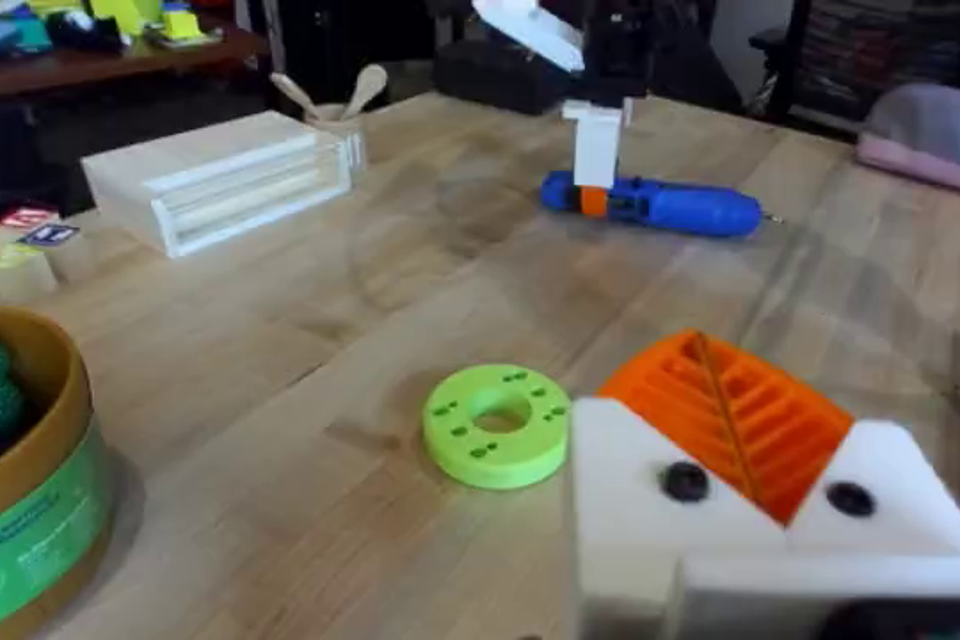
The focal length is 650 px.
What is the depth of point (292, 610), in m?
0.302
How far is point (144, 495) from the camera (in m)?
0.347
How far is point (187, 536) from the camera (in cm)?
32.9
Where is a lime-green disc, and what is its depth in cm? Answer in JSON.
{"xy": [495, 424], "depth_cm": 39.8}
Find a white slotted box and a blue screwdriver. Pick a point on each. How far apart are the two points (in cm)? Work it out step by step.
White slotted box: pixel (223, 178), depth ≈ 56.4 cm
Blue screwdriver: pixel (665, 203), depth ≈ 60.7 cm
Gap across the image ≈ 39.5 cm
Depth gap = 60.7 − 56.4 = 4.3 cm
Total distance = √(gap across the image² + depth gap²) = √(39.5² + 4.3²) = 39.7 cm
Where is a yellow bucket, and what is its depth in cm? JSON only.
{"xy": [25, 516], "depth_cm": 25.2}
